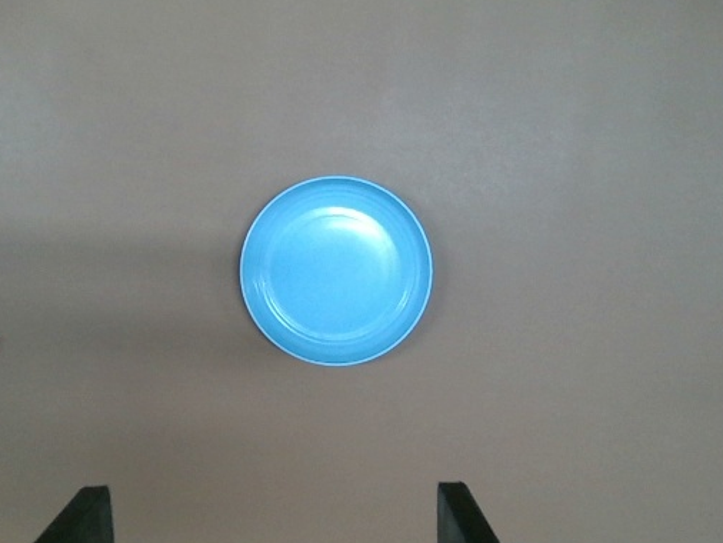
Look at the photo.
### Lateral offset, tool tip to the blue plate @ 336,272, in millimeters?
Something like 39 millimeters to the right.

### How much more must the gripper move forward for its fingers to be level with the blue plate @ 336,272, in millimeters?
Roughly 428 millimeters ahead of the tips.

